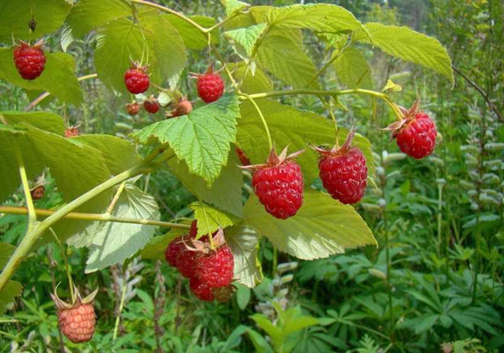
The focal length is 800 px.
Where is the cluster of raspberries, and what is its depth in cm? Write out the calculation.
Position in the image: (203, 265)
Opposite edges: (179, 237), (230, 295)
Size in the image = sqrt((230 - 179)^2 + (295 - 237)^2) = 77 px
Actual size ≈ 2.7 cm
Depth = focal length * actual size / size in the image = 800 * 2.7 / 77 = 28.1 cm
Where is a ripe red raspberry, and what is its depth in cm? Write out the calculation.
Position in the image: (279, 184)
Opposite edges: (273, 147), (285, 219)
Size in the image = sqrt((285 - 273)^2 + (219 - 147)^2) = 73 px
Actual size ≈ 2.4 cm
Depth = focal length * actual size / size in the image = 800 * 2.4 / 73 = 26.3 cm
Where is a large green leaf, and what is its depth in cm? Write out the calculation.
Position in the image: (292, 135)
Opposite edges: (240, 123), (371, 152)
Size in the image = sqrt((371 - 240)^2 + (152 - 123)^2) = 134 px
Actual size ≈ 4.9 cm
Depth = focal length * actual size / size in the image = 800 * 4.9 / 134 = 29.3 cm
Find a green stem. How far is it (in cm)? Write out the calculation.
Position in the image: (261, 116)
Opposite edges: (248, 94), (272, 149)
Size in the image = sqrt((272 - 248)^2 + (149 - 94)^2) = 60 px
Actual size ≈ 2.0 cm
Depth = focal length * actual size / size in the image = 800 * 2.0 / 60 = 26.7 cm
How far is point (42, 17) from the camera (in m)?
0.315
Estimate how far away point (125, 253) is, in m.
0.299
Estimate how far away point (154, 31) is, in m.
0.347
